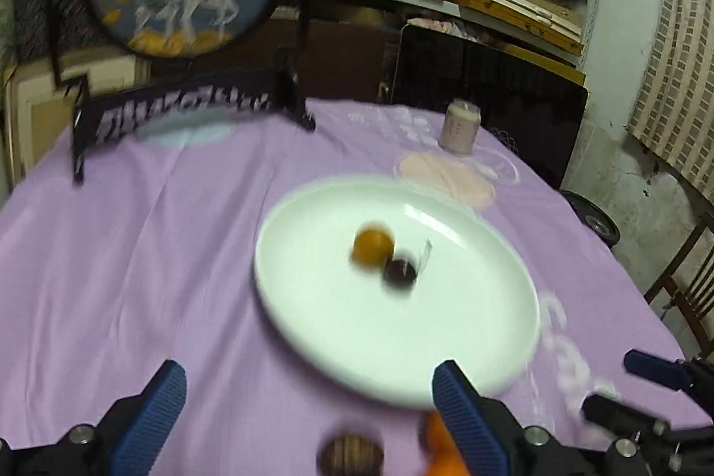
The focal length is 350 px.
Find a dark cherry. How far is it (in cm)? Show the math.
Pixel: (399, 272)
Edges: (382, 270), (417, 276)
Size in pixels = √((417 − 382)² + (276 − 270)²) = 36 px
Real size ≈ 3.0 cm
Distance = focal length × real size / size in pixels = 350 × 3.0 / 36 = 29.2 cm
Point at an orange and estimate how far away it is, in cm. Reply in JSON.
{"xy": [372, 246], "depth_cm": 30.4}
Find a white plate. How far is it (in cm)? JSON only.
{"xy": [451, 351], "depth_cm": 25.6}
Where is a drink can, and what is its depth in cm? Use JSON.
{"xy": [461, 126], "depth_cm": 53.4}
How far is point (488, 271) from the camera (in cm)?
32.4
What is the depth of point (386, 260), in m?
0.302
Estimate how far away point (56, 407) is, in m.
0.180
